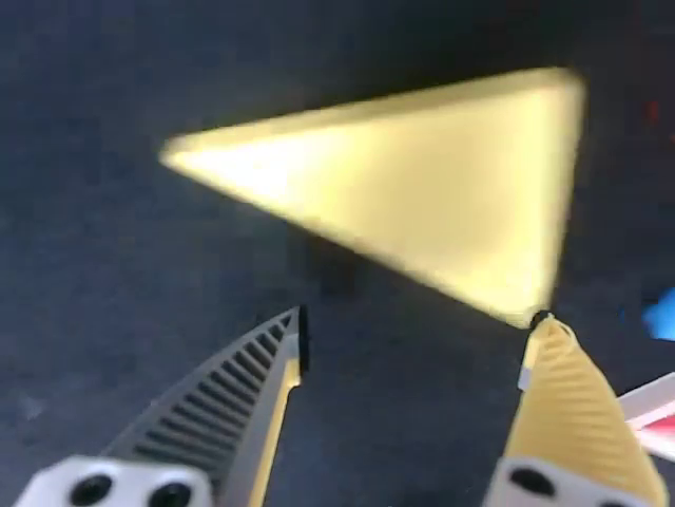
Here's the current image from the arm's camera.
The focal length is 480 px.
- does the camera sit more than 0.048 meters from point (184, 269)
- yes
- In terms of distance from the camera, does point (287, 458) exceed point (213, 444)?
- yes
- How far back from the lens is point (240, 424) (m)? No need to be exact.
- about 0.09 meters
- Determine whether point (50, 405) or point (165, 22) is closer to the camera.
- point (165, 22)
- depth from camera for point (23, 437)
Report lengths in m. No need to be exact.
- about 0.17 meters
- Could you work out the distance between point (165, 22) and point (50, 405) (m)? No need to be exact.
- about 0.13 meters
